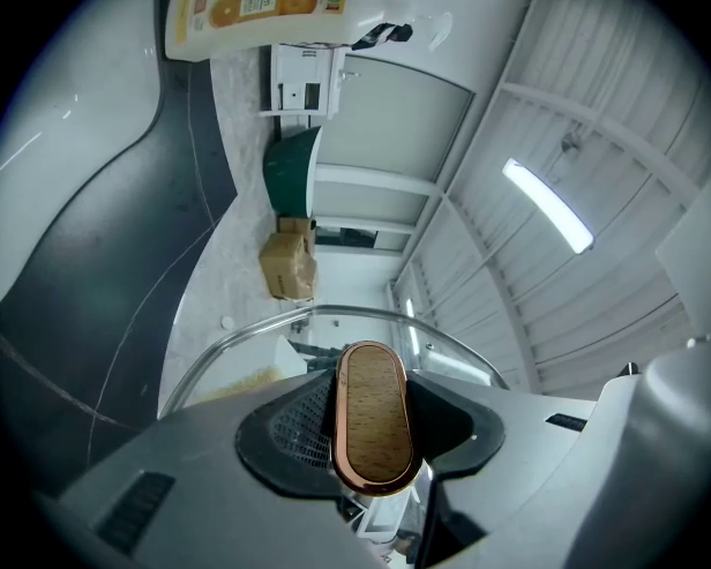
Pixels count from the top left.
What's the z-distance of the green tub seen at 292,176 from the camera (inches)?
That's 72 inches.
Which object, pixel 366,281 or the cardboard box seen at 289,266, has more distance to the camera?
Farther: pixel 366,281
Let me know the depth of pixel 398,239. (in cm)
It's 388 centimeters away.
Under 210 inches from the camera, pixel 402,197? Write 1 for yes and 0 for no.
1
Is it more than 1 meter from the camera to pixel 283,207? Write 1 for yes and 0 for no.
1
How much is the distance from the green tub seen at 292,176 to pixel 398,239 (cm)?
Best guess: 270 centimeters.
